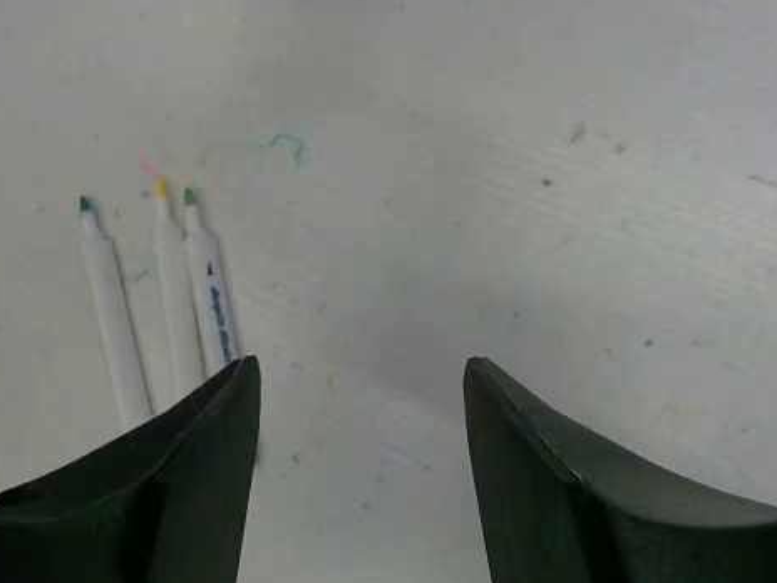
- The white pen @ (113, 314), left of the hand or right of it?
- Left
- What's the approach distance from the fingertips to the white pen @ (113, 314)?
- Roughly 7.4 centimetres
